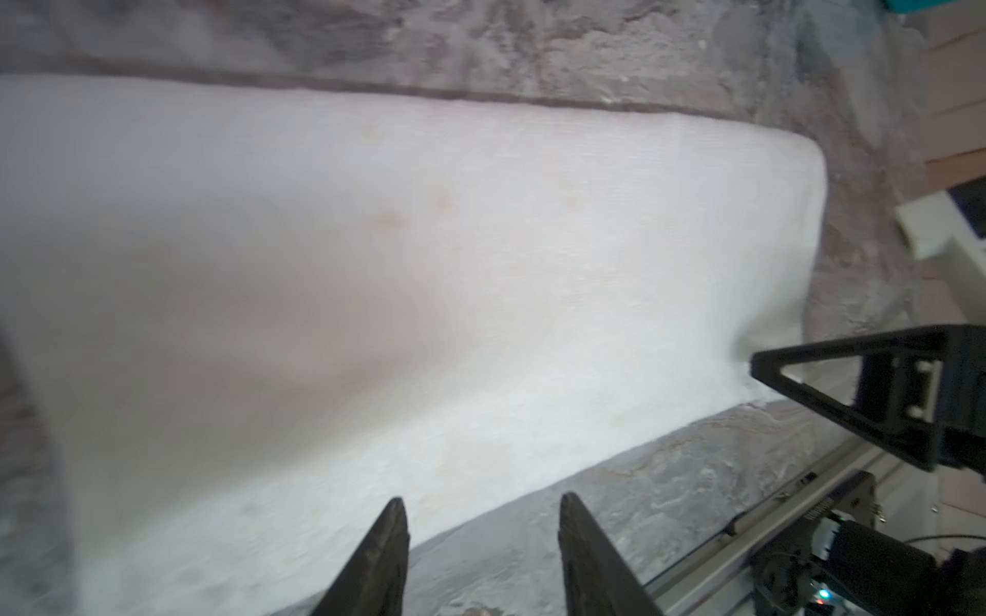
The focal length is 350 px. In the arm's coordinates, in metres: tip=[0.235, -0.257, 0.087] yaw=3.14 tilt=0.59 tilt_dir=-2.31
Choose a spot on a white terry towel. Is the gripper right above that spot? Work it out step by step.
White terry towel: at (334, 302)
Where the gripper would land: (417, 431)
Error right in the picture ≈ -0.033 m
Error up in the picture ≈ 0.055 m
Picture right, in the arm's axes = (cos(yaw), sin(yaw)) = (cos(3.14), sin(3.14)) = (-1.000, 0.002)
Picture up, in the arm's axes = (-sin(yaw), cos(yaw)) = (-0.002, -1.000)
Move = error right * picture right + error up * picture up = -0.033 * (-1.000, 0.002) + 0.055 * (-0.002, -1.000) = (0.033, -0.055) m
Goal = tip + move = (0.235, -0.257) + (0.033, -0.055) = (0.268, -0.312) m
Length of the move = sqrt(0.033^2 + (-0.055)^2) = 0.064 m
Lined up (within 0.02 m)? 0.064 >= 0.02, so no
